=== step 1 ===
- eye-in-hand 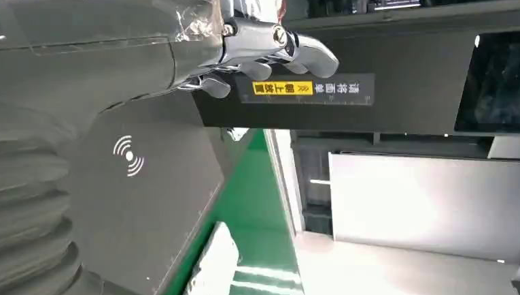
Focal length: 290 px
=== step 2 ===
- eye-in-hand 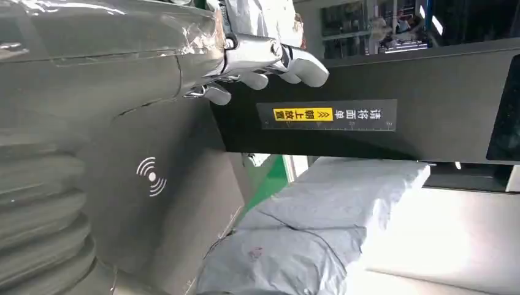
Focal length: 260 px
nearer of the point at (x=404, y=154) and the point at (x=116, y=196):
The point at (x=116, y=196)
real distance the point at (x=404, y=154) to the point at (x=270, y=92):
0.210 m
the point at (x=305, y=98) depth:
0.376 m
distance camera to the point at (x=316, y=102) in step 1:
0.416 m
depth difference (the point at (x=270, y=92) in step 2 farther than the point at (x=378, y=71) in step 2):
0.069 m
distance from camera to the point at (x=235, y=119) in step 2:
0.443 m
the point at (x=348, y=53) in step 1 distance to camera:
0.359 m
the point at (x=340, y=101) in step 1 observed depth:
0.402 m
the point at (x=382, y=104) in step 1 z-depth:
0.386 m
